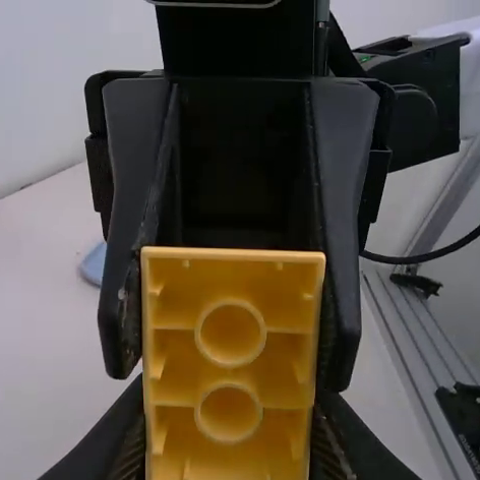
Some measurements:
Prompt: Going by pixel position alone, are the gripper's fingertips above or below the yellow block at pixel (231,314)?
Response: below

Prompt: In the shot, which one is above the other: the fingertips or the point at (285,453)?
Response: the fingertips

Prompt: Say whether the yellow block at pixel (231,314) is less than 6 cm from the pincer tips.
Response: yes

